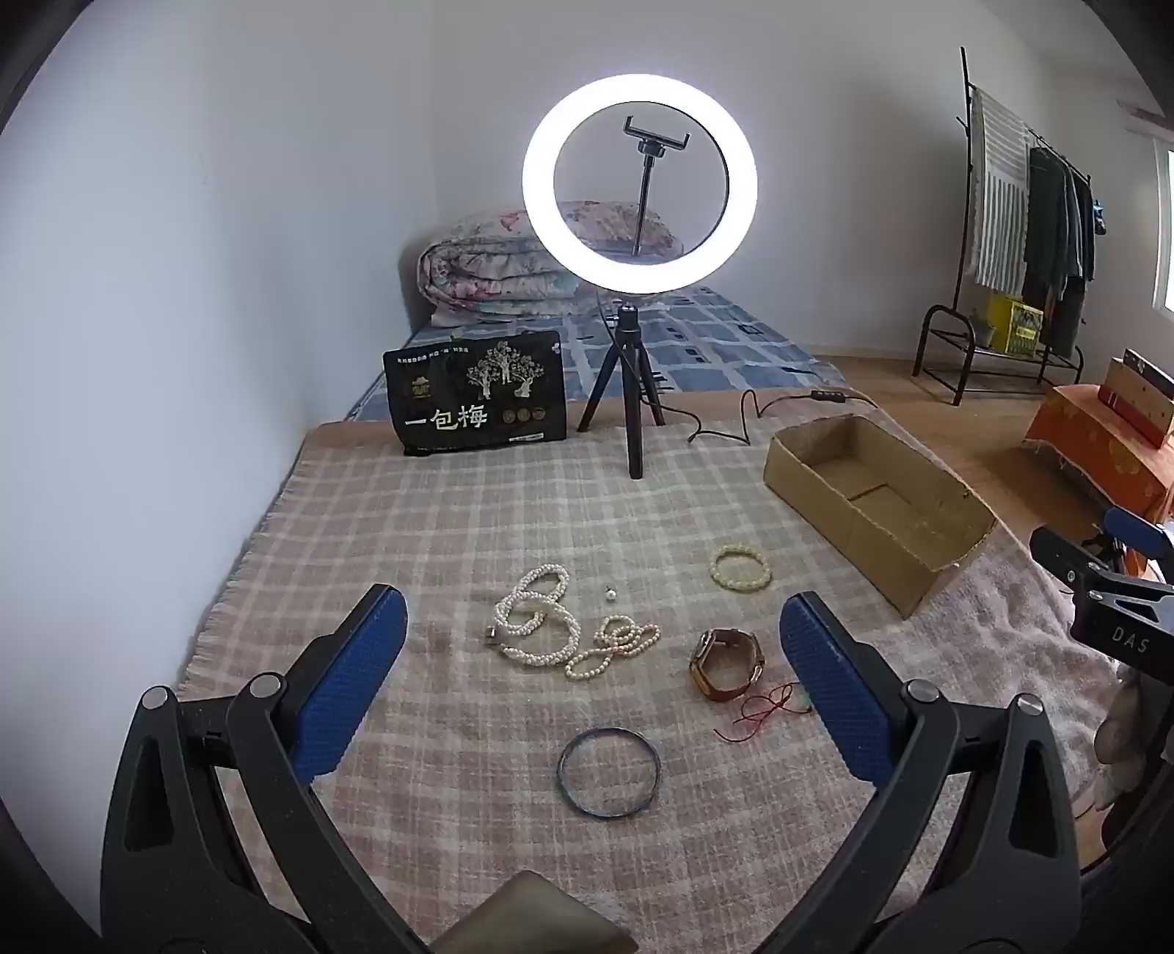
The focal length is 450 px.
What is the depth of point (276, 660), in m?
0.301
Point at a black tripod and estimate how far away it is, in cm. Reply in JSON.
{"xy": [629, 346], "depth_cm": 53.4}
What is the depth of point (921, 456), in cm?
44.5
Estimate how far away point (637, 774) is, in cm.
24.8
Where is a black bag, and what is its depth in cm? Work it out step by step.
Pixel: (462, 392)
Edges: (470, 339), (482, 447)
Span in the image = √((482 - 470)² + (447 - 339)²) = 109 px
True span ≈ 14.5 cm
Distance = focal length · true span / span in the image = 450 · 14.5 / 109 = 59.9 cm
